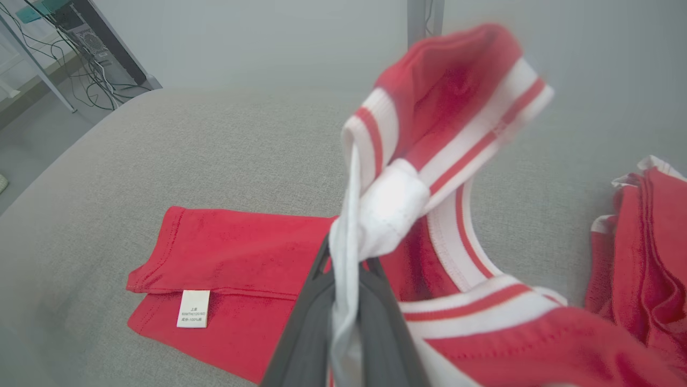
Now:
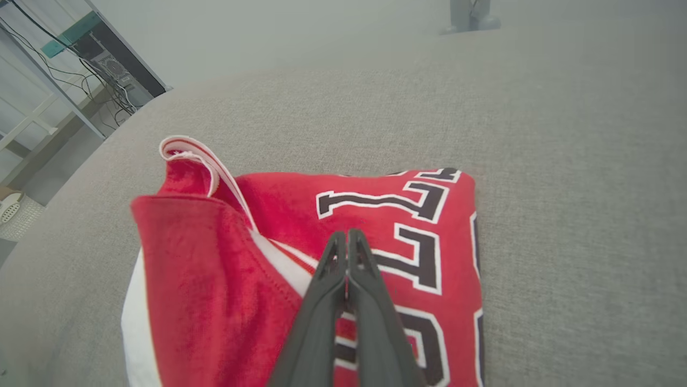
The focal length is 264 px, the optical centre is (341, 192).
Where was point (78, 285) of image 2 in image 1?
[78, 262]
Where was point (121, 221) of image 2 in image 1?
[115, 214]
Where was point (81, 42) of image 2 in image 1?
[60, 12]
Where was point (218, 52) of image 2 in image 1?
[203, 53]
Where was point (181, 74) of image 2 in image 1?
[163, 65]
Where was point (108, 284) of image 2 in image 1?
[107, 264]
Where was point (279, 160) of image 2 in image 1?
[247, 185]
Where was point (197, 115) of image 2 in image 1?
[182, 128]
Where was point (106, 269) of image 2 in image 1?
[104, 252]
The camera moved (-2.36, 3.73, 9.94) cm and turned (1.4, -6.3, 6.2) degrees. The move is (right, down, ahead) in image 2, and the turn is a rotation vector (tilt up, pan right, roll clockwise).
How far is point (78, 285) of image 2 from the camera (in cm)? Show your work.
In image 1: (78, 262)
Lens distortion: too large to triangulate
Depth by eye ~ 23.9 cm
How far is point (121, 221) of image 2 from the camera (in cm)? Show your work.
In image 1: (115, 214)
Lens distortion: small
Without the rotation = (115, 214) rotated by (-1.4, 6.3, -6.2) degrees = (164, 239)
Parallax in x = 164 - 121 = 43 px
Pixels from centre = 164 - 341 = -177 px
Depth = (focal length * move right - pixels from centre * move ahead) / parallax = (264 * (-2.36) - (-177) * 9.94) / 43 = (-623.04 - (-1759.38)) / 43 = 1136.34 / 43 = 26.4 cm
